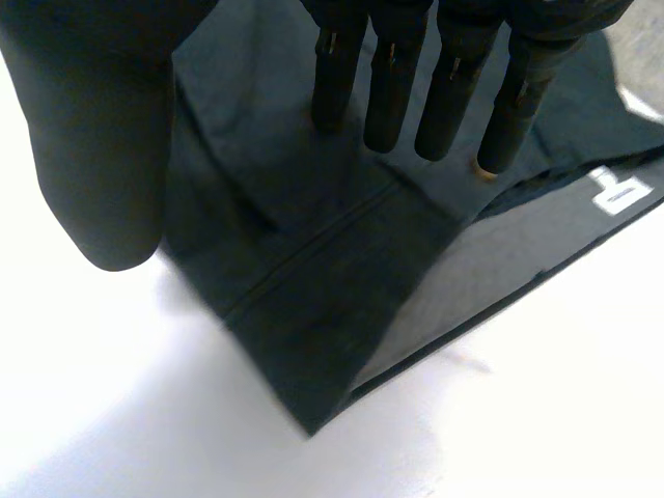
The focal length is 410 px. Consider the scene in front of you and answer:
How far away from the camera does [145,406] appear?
20.1 centimetres

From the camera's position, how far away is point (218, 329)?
223 mm

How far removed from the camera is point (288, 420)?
8.31 inches

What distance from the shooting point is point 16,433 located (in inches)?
7.33

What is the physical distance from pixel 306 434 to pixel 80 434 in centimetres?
10.8

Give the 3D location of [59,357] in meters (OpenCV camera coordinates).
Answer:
(-0.134, 0.056, 0.202)

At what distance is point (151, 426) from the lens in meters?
0.198

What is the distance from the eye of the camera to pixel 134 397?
20.2 cm

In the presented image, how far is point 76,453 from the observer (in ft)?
0.613

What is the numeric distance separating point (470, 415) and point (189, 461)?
152 millimetres

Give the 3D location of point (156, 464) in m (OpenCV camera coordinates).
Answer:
(-0.081, 0.103, 0.191)

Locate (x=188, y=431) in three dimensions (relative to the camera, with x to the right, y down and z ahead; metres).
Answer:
(-0.069, 0.091, 0.200)

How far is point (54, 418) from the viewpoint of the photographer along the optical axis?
19.1 centimetres

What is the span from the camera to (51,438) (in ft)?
0.616
